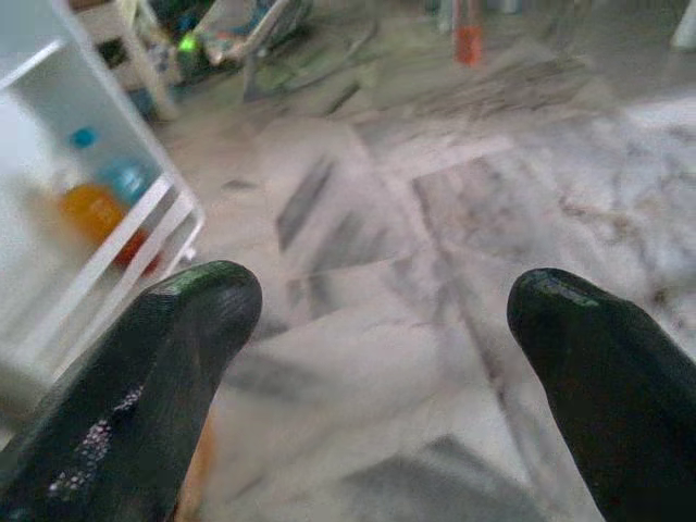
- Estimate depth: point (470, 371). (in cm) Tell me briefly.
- Relative to the camera, point (470, 371) sits at a depth of 83 centimeters.
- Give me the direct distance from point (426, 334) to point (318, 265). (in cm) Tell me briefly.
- The distance from point (426, 334) to point (318, 265) is 31 centimeters.
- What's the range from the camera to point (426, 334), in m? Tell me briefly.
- The distance between the lens and point (426, 334) is 0.89 meters.
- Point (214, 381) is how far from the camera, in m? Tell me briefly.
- The distance from the camera to point (214, 381) is 0.09 meters.
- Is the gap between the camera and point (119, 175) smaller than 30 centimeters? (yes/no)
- no
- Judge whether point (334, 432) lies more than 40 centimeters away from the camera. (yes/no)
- yes
